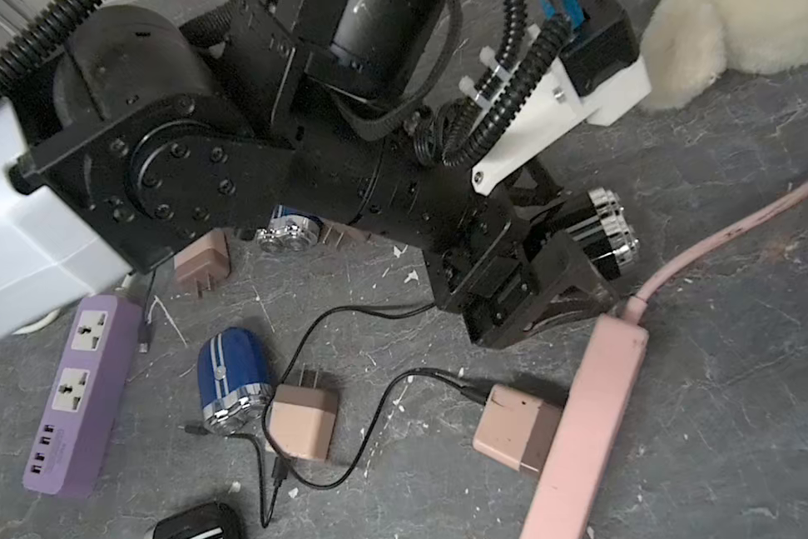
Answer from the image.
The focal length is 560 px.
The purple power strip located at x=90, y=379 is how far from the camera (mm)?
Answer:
approx. 468 mm
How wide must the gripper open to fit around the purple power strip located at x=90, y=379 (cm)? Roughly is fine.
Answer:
approx. 6 cm
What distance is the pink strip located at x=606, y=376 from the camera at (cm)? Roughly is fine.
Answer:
approx. 30 cm
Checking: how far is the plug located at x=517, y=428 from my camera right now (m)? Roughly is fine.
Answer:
approx. 0.33 m
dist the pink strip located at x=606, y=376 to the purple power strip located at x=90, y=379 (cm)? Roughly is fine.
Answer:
approx. 41 cm
